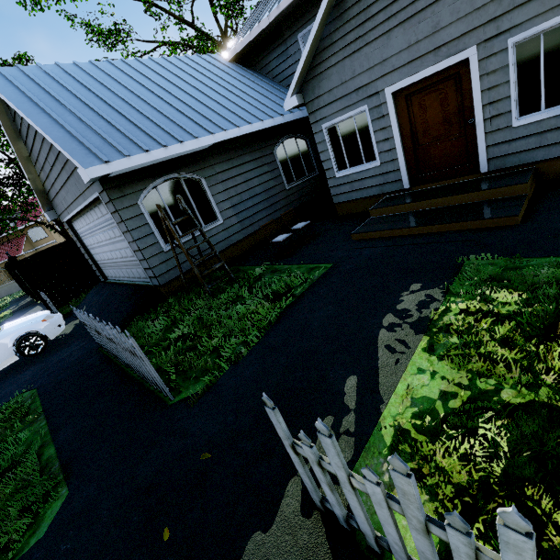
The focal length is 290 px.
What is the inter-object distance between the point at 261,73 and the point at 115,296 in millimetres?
9920

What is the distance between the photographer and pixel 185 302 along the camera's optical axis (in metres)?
6.73

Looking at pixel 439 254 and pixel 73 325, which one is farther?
pixel 73 325

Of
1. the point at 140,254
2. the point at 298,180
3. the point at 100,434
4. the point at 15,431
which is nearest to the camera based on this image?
the point at 100,434

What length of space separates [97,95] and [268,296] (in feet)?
23.6

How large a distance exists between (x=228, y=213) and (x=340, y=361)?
21.9ft

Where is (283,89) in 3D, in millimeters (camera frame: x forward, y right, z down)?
(11156, 132, -7117)

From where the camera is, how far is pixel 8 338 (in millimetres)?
7543

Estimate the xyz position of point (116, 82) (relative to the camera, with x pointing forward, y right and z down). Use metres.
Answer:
(8.60, -4.68, -5.64)

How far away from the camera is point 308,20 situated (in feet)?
31.7

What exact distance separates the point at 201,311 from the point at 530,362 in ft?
17.1

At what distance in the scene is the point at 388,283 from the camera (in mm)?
4376

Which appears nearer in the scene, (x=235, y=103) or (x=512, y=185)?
(x=512, y=185)

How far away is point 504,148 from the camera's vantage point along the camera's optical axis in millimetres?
5701

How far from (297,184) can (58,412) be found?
9401 mm

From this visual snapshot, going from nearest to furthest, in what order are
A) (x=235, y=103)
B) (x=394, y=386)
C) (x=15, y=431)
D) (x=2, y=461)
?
(x=394, y=386), (x=2, y=461), (x=15, y=431), (x=235, y=103)

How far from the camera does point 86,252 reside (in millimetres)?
11192

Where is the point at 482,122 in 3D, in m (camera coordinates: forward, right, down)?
(5.72, 3.95, -3.05)

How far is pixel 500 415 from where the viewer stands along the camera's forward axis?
84.7 inches

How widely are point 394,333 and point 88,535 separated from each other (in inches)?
139

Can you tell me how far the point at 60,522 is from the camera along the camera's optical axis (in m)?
2.83

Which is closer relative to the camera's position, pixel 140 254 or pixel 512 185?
pixel 512 185

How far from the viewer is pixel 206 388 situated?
12.5 ft
